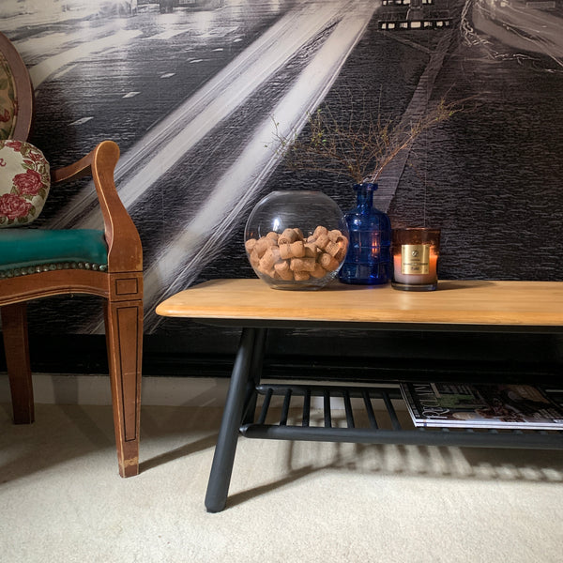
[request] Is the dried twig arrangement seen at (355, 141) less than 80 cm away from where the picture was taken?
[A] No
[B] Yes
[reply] A
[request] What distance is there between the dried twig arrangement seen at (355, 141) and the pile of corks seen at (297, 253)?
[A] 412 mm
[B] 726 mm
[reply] A
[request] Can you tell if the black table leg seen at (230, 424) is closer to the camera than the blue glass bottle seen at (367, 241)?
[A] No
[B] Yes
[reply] B
